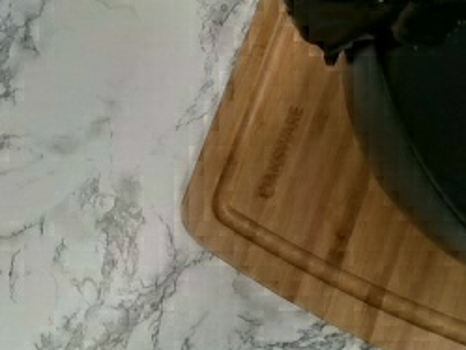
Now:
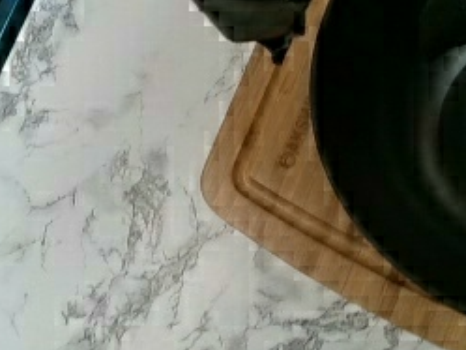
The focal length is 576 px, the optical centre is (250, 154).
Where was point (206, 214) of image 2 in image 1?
[184, 242]
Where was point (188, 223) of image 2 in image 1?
[165, 251]
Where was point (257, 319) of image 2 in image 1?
[238, 343]
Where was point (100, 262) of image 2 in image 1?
[73, 293]
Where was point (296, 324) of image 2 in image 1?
[277, 347]
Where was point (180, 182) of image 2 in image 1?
[155, 210]
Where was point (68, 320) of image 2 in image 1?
out of view
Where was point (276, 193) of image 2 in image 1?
[257, 223]
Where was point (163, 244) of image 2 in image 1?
[140, 272]
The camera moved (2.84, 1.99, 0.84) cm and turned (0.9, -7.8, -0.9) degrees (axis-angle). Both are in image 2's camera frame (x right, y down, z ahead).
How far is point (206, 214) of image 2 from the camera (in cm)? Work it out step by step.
Match in image 1: (184, 242)
Lens distortion: small
With the camera's turn undone = (184, 242) rotated by (-0.9, 7.8, 0.9) degrees = (261, 250)
Parallax in x = 261 - 206 = 55 px
Pixels from centre = 261 - 250 = 11 px
Depth = (focal length · move right - pixels from centre · move ahead) / parallax = (576 · 2.84 - 11 · 0.84) / 55 = (1635.84 - 9.24) / 55 = 1626.6 / 55 = 29.6 cm
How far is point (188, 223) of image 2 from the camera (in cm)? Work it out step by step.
Match in image 1: (165, 251)
Lens distortion: small
With the camera's turn undone = (165, 251) rotated by (-0.9, 7.8, 0.9) degrees = (242, 259)
Parallax in x = 242 - 188 = 54 px
Pixels from centre = 242 - 250 = -8 px
Depth = (focal length · move right - pixels from centre · move ahead) / parallax = (576 · 2.84 - (-8) · 0.84) / 54 = (1635.84 - (-6.72)) / 54 = 1642.56 / 54 = 30.4 cm
